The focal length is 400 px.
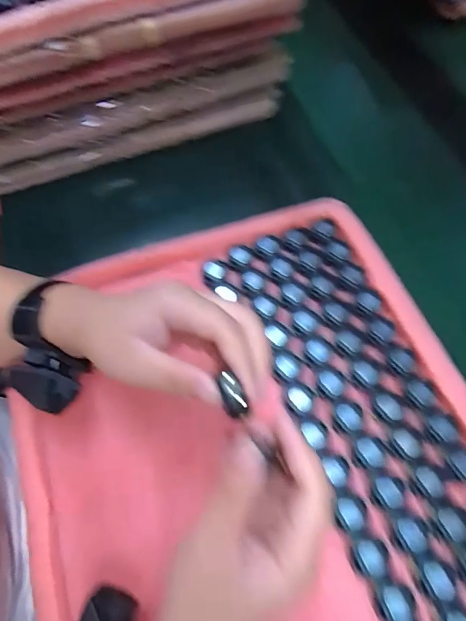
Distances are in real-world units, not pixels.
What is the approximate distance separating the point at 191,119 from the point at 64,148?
15.9 centimetres

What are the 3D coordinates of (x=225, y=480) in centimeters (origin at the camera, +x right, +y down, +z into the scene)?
(-0.5, 8.5, 20.2)

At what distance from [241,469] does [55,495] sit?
202mm

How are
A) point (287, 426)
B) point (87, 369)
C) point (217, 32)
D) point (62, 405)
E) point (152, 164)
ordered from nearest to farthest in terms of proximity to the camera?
point (287, 426)
point (62, 405)
point (87, 369)
point (217, 32)
point (152, 164)

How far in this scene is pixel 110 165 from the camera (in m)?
0.491

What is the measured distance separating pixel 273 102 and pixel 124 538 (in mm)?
511

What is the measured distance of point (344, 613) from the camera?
0.981 feet

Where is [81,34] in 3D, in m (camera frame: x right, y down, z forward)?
(-0.138, -0.250, 0.339)

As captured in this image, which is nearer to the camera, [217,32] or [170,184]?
[217,32]

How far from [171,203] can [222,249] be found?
182mm

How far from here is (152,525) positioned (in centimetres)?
32.5

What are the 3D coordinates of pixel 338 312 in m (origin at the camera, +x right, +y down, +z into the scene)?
(0.098, 0.001, 0.387)

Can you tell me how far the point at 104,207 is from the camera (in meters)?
0.538

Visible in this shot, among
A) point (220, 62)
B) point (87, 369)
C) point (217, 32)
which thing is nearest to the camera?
point (87, 369)

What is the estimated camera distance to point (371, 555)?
309mm

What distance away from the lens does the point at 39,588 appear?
11.55 inches

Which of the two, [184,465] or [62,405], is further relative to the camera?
[184,465]

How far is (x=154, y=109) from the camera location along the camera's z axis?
45.4 centimetres

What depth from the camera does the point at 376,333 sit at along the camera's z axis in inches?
14.95

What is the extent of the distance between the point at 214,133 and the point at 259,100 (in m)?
0.069

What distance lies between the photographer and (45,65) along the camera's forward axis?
349 millimetres

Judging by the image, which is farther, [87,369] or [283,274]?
[283,274]

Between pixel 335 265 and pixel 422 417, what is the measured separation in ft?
0.524
